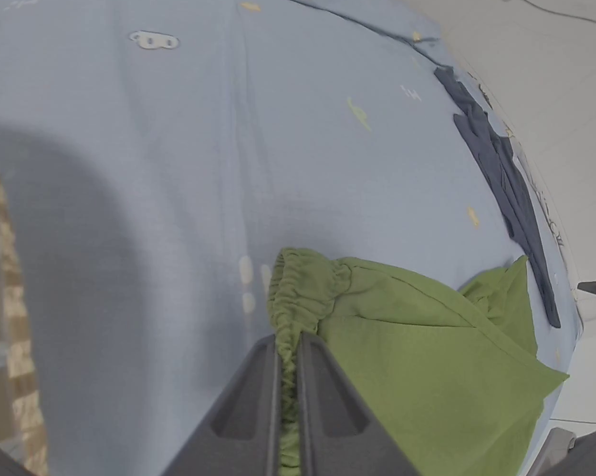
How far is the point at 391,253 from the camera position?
0.210 m

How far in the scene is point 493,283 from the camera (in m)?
0.250

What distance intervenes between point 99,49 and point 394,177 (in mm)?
321

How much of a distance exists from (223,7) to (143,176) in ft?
0.943

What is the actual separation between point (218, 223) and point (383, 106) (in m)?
0.289

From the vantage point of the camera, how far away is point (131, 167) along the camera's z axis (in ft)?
0.437

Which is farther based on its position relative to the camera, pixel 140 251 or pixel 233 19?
pixel 233 19

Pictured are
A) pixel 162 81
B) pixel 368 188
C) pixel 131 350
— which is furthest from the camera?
pixel 368 188

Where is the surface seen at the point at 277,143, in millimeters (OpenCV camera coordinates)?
(-16, -78, 194)

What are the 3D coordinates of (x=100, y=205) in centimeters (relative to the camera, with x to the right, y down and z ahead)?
(-11.5, -1.7, 11.8)

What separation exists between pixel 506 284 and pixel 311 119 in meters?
0.309

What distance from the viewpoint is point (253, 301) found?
14.5 centimetres

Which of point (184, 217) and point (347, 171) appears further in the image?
point (347, 171)

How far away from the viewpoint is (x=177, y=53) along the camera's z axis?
0.179 m

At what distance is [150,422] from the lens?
9.8cm

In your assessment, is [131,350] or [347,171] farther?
[347,171]

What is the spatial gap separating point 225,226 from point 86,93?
15.3 centimetres

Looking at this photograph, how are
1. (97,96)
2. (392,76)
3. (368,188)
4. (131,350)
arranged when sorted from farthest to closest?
(392,76)
(368,188)
(97,96)
(131,350)

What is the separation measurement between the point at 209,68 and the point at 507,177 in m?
0.631

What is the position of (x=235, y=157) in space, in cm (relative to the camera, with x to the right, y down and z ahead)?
(-4.6, -5.9, 17.1)

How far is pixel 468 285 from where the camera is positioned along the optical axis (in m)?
0.245

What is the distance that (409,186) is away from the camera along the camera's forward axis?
0.856ft

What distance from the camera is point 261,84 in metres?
0.212
